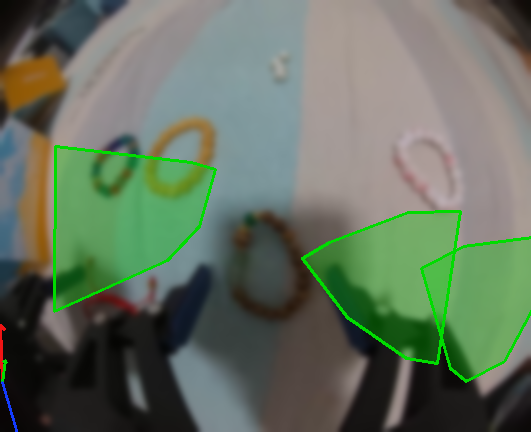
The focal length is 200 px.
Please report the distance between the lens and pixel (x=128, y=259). I'd estimate 13.6 centimeters.
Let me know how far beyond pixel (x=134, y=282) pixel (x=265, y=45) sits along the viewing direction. Roughly 3.2 centimeters farther from the camera.
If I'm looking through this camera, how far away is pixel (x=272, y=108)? 14.5 centimeters, roughly.
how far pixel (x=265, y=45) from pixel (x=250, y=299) roughly 24.2 centimeters
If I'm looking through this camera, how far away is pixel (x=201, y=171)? About 13.8 centimeters from the camera.
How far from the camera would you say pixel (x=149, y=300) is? Close to 13.0 centimeters.
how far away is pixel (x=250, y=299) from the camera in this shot I'd say 12.3 centimeters.
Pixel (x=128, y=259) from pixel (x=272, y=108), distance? Roughly 16.9 centimeters in a straight line.
